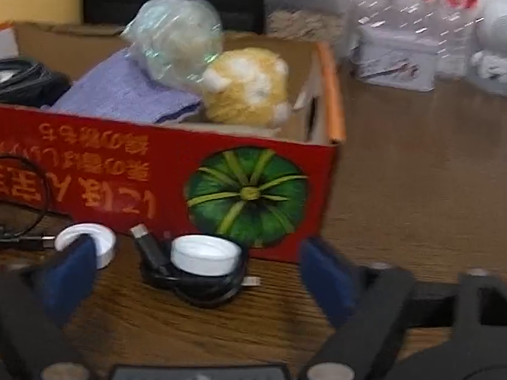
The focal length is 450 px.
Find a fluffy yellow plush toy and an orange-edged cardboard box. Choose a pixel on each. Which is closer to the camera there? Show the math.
Fluffy yellow plush toy: pixel (244, 85), depth ~ 26.9 cm
Orange-edged cardboard box: pixel (248, 186), depth ~ 21.1 cm
Comparison: 21.1 < 26.9
Closer to the camera: orange-edged cardboard box
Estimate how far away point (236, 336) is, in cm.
18.2
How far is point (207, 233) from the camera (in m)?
0.228
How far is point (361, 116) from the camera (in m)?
0.434
